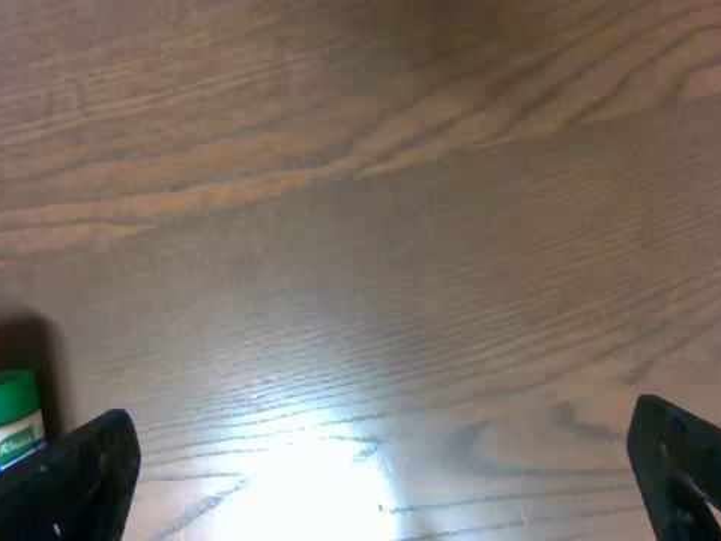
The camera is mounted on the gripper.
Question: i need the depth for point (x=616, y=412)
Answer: The camera is 329 mm from point (x=616, y=412).

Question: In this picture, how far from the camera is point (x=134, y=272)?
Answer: That's 334 mm.

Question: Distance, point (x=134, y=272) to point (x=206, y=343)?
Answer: About 68 mm, straight-line.

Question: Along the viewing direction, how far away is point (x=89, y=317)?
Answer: It's roughly 337 mm from the lens.

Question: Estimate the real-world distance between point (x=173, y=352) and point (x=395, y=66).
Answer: Straight line: 244 mm.

